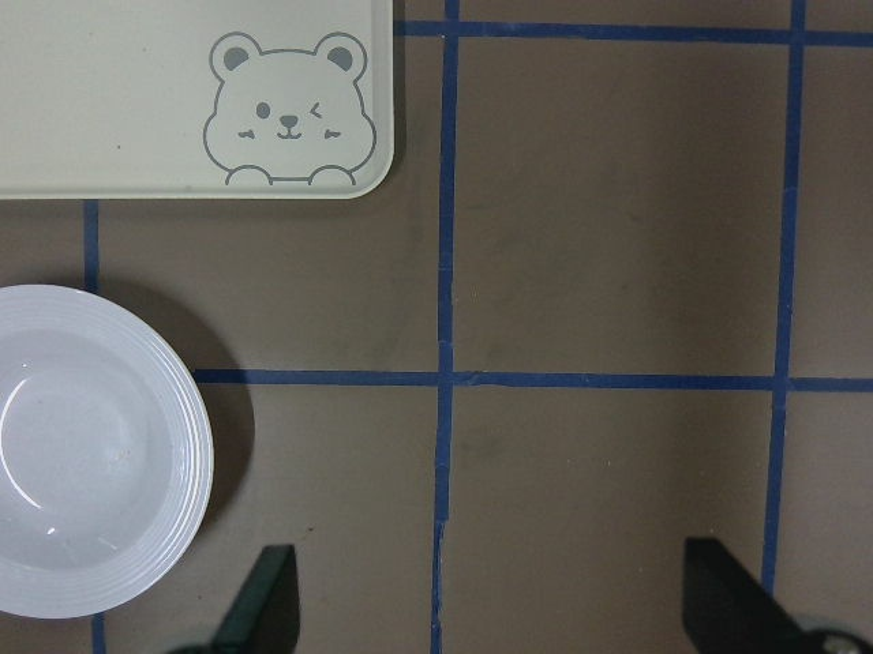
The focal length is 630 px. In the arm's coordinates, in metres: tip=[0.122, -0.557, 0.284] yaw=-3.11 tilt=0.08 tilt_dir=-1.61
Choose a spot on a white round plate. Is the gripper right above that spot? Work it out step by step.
White round plate: pixel (107, 439)
Going straight down, the gripper lands at: (456, 405)
Error right in the picture ~ -0.240 m
Error up in the picture ~ -0.018 m
Picture right, in the arm's axes = (cos(yaw), sin(yaw)) = (cos(-3.11), sin(-3.11)) = (-1.000, -0.032)
Picture up, in the arm's axes = (-sin(yaw), cos(yaw)) = (0.032, -1.000)
Move = error right * picture right + error up * picture up = -0.240 * (-1.000, -0.032) + (-0.018) * (0.032, -1.000) = (0.239, 0.026) m
New position = tip + move = (0.122, -0.557) + (0.239, 0.026) = (0.361, -0.531) m
Distance to move = sqrt(0.239**2 + 0.026**2) = 0.240 m
Lined up (within 0.02 m)? 0.240 >= 0.02, so no
